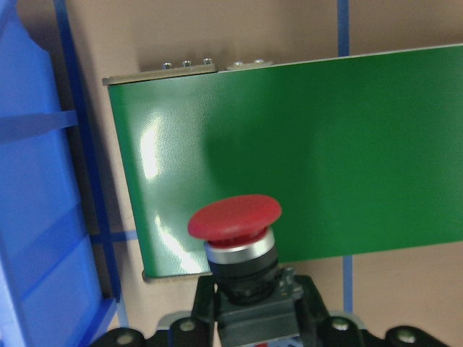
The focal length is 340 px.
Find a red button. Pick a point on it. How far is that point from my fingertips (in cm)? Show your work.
Where the fingertips would meet: pixel (259, 295), depth ≈ 16.0 cm
Red button: pixel (235, 217), depth ≈ 13.7 cm
Ahead = object depth − fingertip depth = 13.7 − 16.0 = -2.3 cm
Right of the fingertips ≈ -1.2 cm
Down from the fingertips ≈ -4.0 cm
Distance = √(ahead² + right² + down²) = √((-2.3)² + (-1.2)² + (-4.0)²) = 4.8 cm
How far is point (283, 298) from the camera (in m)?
0.130
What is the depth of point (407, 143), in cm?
25.0
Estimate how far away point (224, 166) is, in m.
0.250
